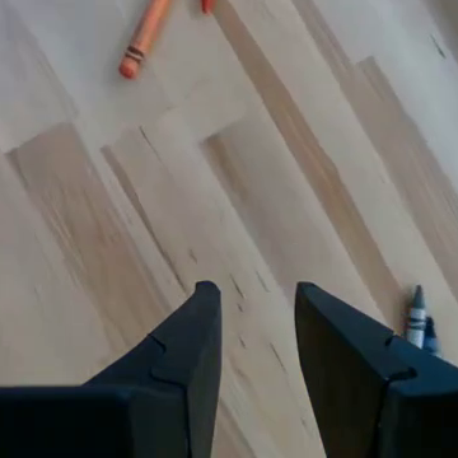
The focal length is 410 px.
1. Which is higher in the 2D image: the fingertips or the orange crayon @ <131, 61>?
the orange crayon @ <131, 61>
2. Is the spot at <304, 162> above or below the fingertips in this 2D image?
above
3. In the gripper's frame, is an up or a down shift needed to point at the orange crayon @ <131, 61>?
up
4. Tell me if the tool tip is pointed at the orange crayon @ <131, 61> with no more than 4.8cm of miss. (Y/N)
N
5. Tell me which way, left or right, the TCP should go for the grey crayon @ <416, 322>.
right
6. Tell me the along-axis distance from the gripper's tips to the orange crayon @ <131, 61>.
0.135m
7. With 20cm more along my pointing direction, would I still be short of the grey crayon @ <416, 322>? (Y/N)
N
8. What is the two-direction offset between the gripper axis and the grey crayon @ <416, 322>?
0.097m right, 0.075m down
